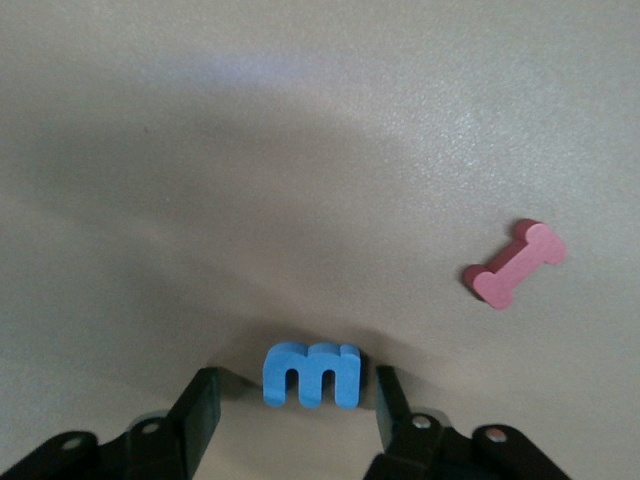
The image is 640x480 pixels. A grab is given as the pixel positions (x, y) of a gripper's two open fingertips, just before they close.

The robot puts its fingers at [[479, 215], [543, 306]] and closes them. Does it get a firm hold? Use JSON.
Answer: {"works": true}

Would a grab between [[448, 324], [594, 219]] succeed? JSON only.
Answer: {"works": true}

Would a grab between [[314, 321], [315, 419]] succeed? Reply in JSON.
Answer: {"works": true}

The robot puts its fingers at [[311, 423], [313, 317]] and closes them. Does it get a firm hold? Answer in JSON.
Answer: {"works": true}

